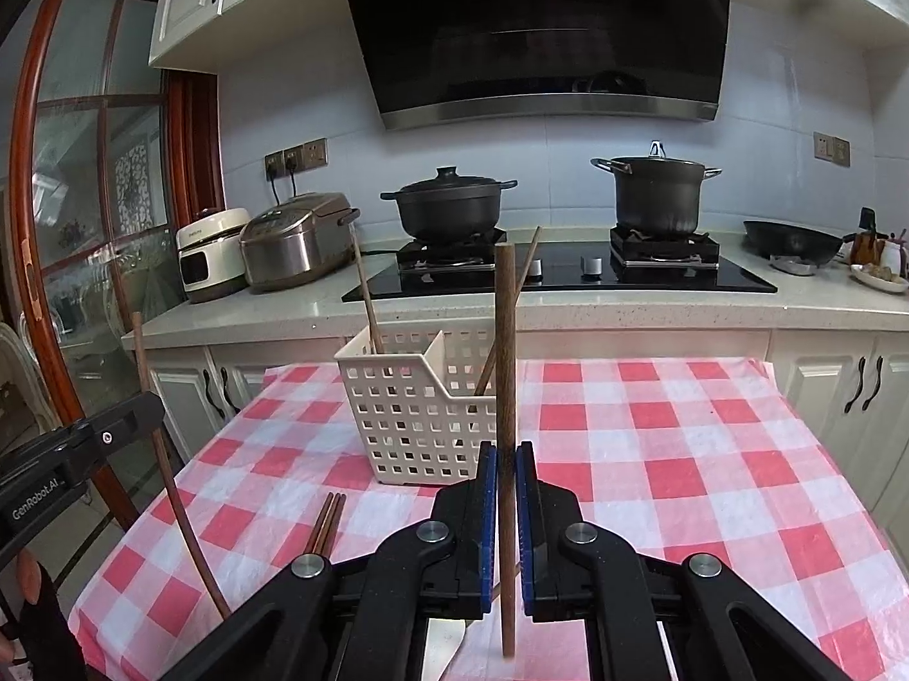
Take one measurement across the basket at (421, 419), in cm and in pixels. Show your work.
Real size ~ 16.0 cm
Edges: (413, 322), (420, 483)
Size in pixels = sqrt((420 - 413)**2 + (483 - 322)**2) = 161 px
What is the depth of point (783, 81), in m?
0.775
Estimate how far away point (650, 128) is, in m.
0.936
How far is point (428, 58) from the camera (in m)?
0.757
